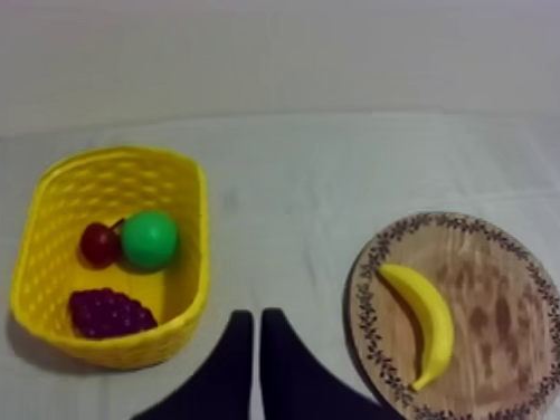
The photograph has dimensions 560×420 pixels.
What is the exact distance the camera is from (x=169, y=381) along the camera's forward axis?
41.8 centimetres

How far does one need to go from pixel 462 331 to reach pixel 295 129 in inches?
15.31

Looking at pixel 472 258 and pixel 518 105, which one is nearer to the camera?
pixel 472 258

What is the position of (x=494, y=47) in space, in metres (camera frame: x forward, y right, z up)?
(0.641, 0.374, 0.278)

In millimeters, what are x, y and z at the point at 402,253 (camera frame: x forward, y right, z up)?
(525, 154, -53)

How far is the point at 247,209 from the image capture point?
56.9 centimetres

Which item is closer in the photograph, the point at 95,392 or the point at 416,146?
the point at 95,392

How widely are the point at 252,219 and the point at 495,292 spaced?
1.085 ft

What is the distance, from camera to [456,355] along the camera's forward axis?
442mm

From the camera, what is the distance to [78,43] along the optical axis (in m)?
0.551

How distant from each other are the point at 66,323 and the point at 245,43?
17.52 inches

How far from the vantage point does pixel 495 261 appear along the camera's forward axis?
52.3cm

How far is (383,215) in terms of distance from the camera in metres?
0.570

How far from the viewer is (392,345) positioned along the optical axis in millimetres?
447

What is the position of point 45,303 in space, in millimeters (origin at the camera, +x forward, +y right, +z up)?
(402, -247, -99)

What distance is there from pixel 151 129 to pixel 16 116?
238mm

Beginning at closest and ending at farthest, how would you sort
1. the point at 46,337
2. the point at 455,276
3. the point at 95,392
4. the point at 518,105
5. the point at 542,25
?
the point at 46,337 → the point at 95,392 → the point at 455,276 → the point at 542,25 → the point at 518,105

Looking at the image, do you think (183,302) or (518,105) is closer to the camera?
(183,302)

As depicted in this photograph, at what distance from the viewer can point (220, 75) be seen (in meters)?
0.627

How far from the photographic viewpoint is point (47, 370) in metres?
0.411

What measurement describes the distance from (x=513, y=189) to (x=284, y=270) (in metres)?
0.393

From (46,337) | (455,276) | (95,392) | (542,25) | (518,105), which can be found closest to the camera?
(46,337)

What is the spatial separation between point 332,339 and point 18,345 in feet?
1.208
